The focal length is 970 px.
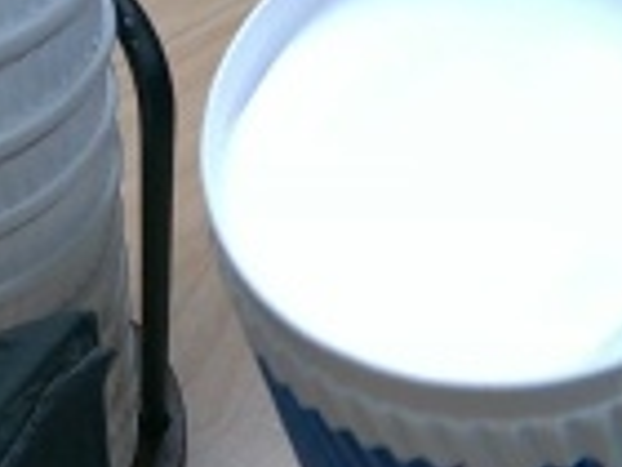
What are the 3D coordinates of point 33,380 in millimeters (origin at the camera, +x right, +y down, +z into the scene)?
(-24, 13, 84)

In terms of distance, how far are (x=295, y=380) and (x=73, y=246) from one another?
77mm

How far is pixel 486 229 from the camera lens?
9.9cm

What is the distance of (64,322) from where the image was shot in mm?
94

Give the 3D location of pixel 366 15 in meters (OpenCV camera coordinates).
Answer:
(0.007, -0.025, 0.113)

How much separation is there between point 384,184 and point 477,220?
0.011m

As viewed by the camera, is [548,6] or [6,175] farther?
[6,175]

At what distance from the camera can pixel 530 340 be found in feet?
0.305

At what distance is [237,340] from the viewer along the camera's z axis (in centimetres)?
28.9

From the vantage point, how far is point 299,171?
0.347 ft

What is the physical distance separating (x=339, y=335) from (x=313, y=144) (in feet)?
0.076

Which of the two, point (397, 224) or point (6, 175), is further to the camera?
point (6, 175)

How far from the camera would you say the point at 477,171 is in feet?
0.336

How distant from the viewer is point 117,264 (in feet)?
0.638

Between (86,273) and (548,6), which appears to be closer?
(548,6)

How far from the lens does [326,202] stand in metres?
0.104

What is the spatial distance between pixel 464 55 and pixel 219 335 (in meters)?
0.193

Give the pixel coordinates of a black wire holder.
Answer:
[148, 180]
